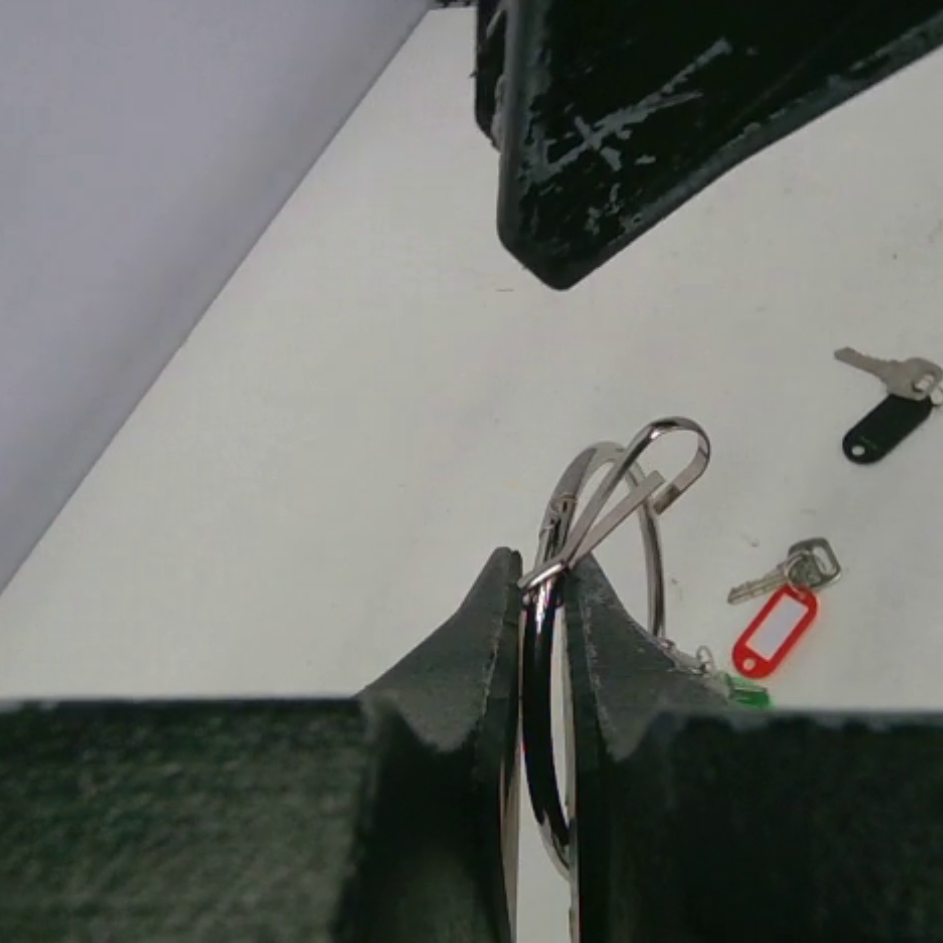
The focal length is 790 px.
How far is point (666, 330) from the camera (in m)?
0.460
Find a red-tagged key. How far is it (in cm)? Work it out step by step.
Location: (777, 630)
Edges: (742, 672), (807, 590)
Size in the image = √((807 - 742)² + (672 - 590)²) = 105 px
Physical size ≈ 4.7 cm
Distance = focal length · physical size / size in the image = 790 · 4.7 / 105 = 35.4 cm
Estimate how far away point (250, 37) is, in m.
0.662
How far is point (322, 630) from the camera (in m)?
0.460
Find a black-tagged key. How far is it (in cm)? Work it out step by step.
Location: (897, 415)
Edges: (849, 459), (915, 400)
Size in the image = √((915 - 849)² + (459 - 400)²) = 89 px
Physical size ≈ 4.2 cm
Distance = focal length · physical size / size in the image = 790 · 4.2 / 89 = 37.3 cm
